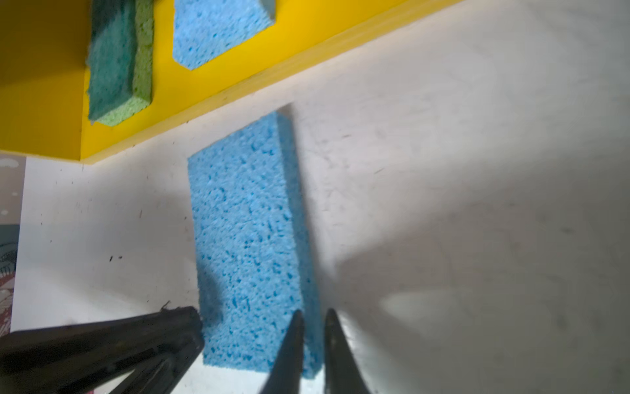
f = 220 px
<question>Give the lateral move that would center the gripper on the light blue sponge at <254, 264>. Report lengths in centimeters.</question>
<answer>2.9 cm to the left or so.</answer>
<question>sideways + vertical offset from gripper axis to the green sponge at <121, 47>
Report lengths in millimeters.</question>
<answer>Shift 149 mm to the left and 106 mm up.</answer>
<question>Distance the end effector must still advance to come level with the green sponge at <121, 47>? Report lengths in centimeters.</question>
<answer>The green sponge at <121, 47> is 14.4 cm ahead.</answer>
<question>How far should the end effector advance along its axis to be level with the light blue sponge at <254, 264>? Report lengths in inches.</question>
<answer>Still 1.0 in.</answer>
